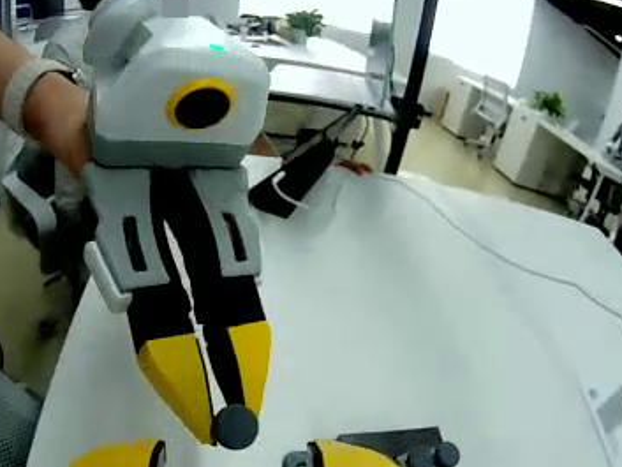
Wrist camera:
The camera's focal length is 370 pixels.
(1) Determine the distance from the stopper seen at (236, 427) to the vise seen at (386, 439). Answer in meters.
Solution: 0.145
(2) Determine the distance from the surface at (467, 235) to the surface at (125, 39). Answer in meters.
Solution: 0.569
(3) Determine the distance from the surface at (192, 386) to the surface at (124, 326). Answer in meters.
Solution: 0.200
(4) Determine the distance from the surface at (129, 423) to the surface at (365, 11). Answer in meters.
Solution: 4.342
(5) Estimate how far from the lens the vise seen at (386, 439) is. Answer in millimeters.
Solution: 220
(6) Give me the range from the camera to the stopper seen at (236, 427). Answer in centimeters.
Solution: 11.9
